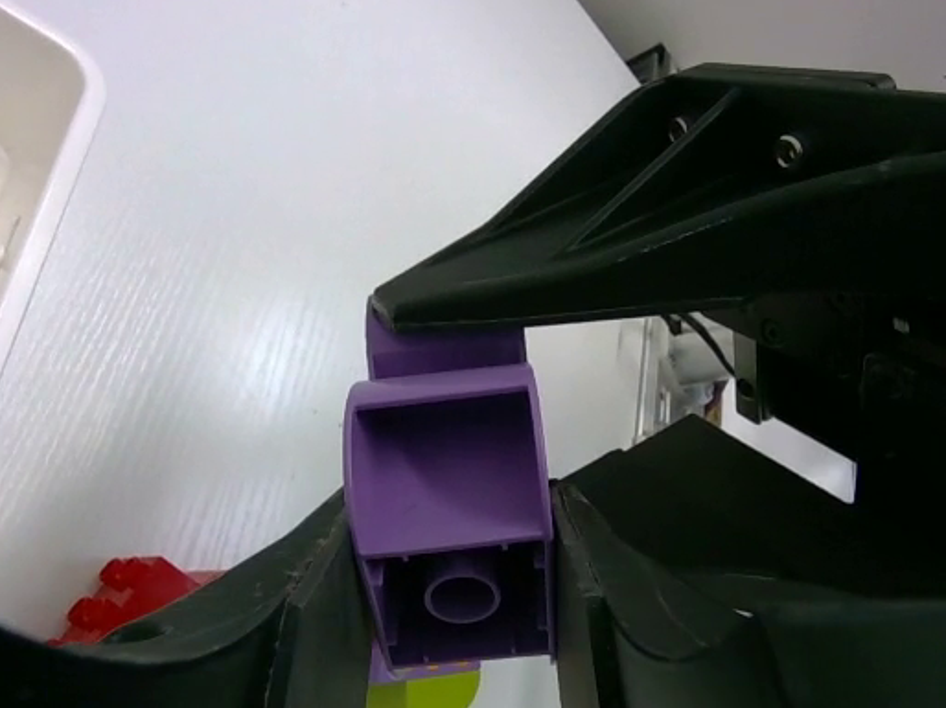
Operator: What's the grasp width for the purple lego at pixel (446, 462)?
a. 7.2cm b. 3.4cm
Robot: b
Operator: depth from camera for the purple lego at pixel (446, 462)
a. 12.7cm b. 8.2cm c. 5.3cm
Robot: a
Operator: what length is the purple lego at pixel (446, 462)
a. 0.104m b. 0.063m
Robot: b
